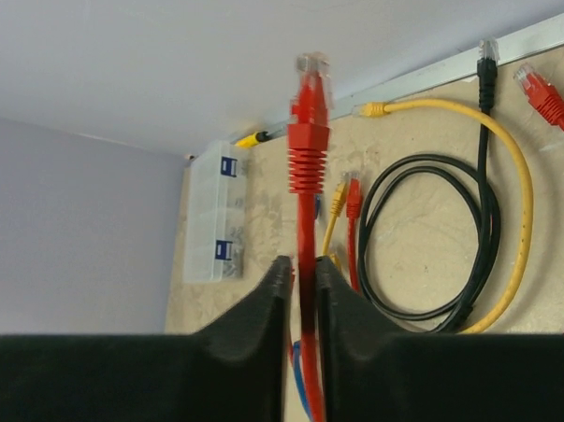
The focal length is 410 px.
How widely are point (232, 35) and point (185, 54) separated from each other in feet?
0.25

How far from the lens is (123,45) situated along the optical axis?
0.42 metres

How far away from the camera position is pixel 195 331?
0.08 metres

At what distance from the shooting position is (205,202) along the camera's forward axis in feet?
2.00

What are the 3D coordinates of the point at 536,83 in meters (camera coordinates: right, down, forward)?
(0.150, -0.075, 0.229)

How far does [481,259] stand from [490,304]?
1.18 inches

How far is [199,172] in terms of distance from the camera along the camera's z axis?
648 millimetres

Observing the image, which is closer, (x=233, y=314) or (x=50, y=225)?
(x=233, y=314)

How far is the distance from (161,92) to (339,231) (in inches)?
12.20

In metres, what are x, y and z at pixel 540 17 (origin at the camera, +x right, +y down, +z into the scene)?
(0.165, -0.124, 0.249)

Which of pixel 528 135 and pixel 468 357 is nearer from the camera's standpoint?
pixel 468 357

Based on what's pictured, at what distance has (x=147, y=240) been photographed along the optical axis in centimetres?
89.5

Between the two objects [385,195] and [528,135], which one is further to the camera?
[385,195]

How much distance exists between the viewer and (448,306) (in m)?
0.27

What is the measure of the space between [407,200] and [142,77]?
35.0 cm

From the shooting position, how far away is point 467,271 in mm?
265

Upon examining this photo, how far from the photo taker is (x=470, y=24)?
27.9cm

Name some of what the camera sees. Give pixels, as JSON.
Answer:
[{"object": "red cable", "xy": [306, 223]}]
